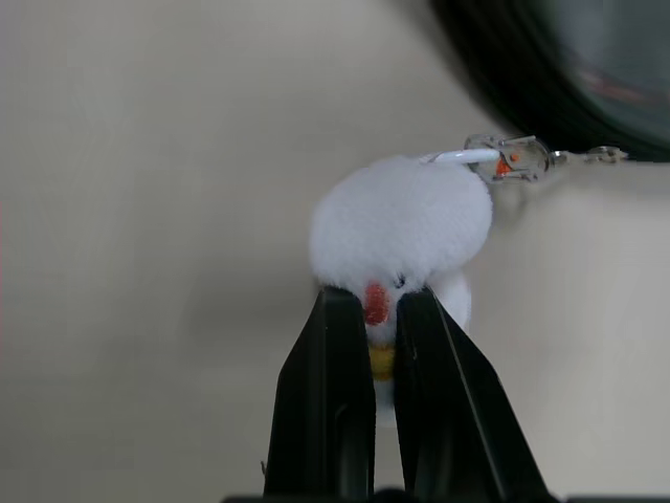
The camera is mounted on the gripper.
- From where this photo was taken, how far away is the white duck charm at column 403, row 221? Answer in a sentence.
- The estimated depth of the white duck charm at column 403, row 221 from the camera is 0.087 m.
- Could you check if the spot at pixel column 476, row 368 is closer to the camera than 0.033 m? (yes/no)
- No
- Depth to the spot at pixel column 515, row 422, please. Answer in a sentence.
- The camera is separated from the spot at pixel column 515, row 422 by 0.061 m.
- How far off is the spot at pixel column 348, row 74 from whoever took this picture? Answer in a sentence.
- Looking through the camera, the spot at pixel column 348, row 74 is about 0.099 m away.
- What depth would a depth sensor at the camera report for the spot at pixel column 491, row 168? Answer in a sentence.
- The spot at pixel column 491, row 168 is at a depth of 0.105 m.
- am i right that the spot at pixel column 440, row 203 is further from camera than the spot at pixel column 432, row 357
(yes/no)
- Yes
- Give me the depth of the spot at pixel column 375, row 363. Answer in a sentence.
- Relative to the camera, the spot at pixel column 375, row 363 sits at a depth of 0.080 m.
